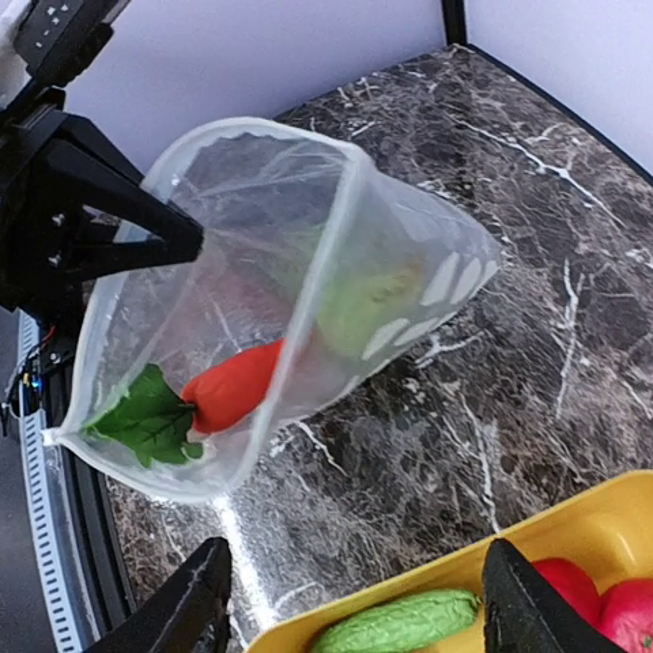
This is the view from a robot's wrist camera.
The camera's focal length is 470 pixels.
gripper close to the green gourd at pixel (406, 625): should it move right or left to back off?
Left

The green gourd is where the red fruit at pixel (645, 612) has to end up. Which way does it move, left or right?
Left

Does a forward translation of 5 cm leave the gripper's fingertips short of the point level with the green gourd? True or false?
True

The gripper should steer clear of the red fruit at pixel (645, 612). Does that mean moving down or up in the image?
Up

